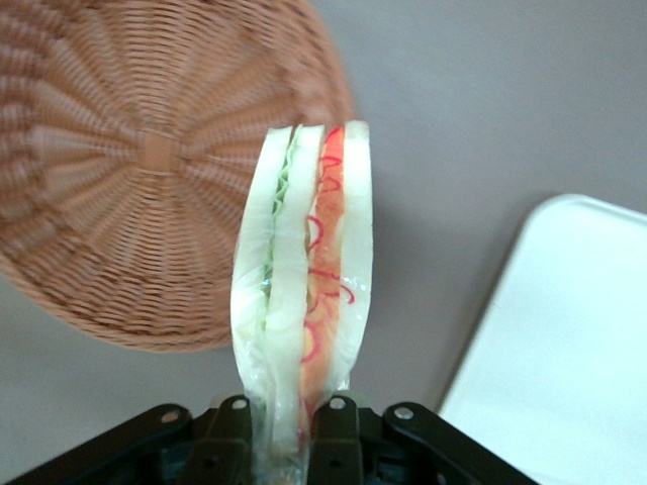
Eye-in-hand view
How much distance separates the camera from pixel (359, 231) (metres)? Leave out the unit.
0.138

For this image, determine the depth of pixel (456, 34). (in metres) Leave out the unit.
0.274

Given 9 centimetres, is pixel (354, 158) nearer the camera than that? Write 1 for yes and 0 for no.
0

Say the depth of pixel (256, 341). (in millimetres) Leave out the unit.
126

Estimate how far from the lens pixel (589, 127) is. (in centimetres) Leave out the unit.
28.2

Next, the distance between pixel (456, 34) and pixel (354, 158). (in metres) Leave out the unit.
0.187

